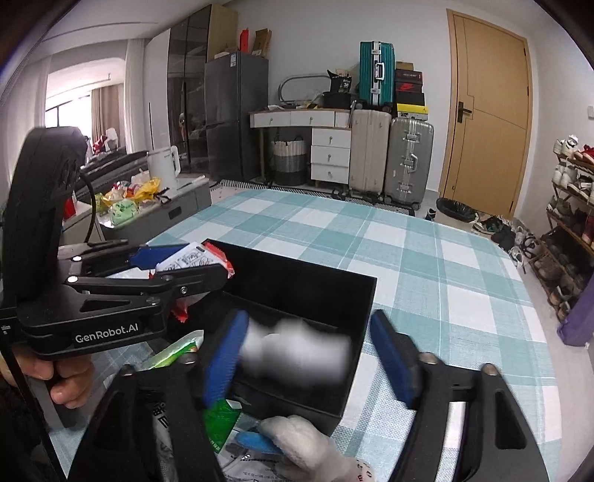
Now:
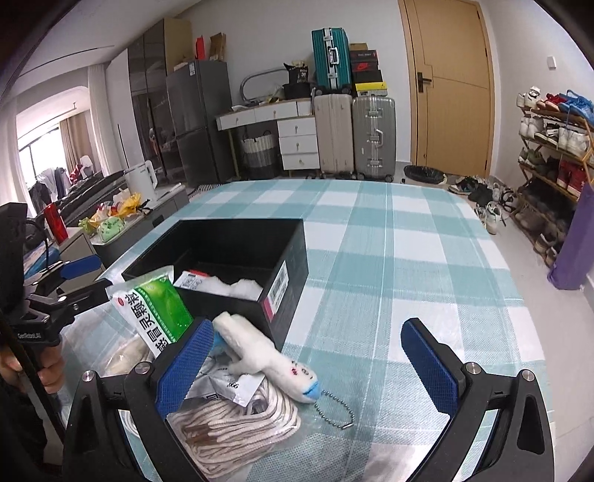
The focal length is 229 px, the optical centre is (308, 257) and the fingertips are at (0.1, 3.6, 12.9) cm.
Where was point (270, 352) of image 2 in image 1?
[340, 463]
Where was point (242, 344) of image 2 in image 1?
[313, 466]
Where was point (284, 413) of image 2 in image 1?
out of view
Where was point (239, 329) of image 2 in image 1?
[310, 450]
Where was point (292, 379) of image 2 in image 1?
out of view
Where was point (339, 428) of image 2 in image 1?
out of view
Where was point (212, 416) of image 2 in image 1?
out of view
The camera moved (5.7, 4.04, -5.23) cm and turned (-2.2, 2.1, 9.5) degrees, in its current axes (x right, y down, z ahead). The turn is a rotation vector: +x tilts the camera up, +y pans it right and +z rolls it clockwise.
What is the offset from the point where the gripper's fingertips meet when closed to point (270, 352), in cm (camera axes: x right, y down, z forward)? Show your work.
Same point in image 1: (340, 463)
Lens distortion: too large to triangulate
Depth ≈ 14.1 cm
Right of the camera ≈ -2.5 cm
Down from the camera ≈ 6.4 cm
From the fingertips = (right, down, depth) - fingertips = (-2.5, 6.4, 14.1) - (0.1, 3.6, 12.9) = (-2.6, 2.8, 1.2) cm
Between the fingers? no
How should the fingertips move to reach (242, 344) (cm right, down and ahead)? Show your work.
Same point in image 1: (313, 466)
Lens distortion: too large to triangulate
Depth ≈ 13.3 cm
Right of the camera ≈ -4.2 cm
Down from the camera ≈ 5.5 cm
From the fingertips = (right, down, depth) - fingertips = (-4.2, 5.5, 13.3) - (0.1, 3.6, 12.9) = (-4.3, 1.9, 0.4) cm
Between the fingers? no
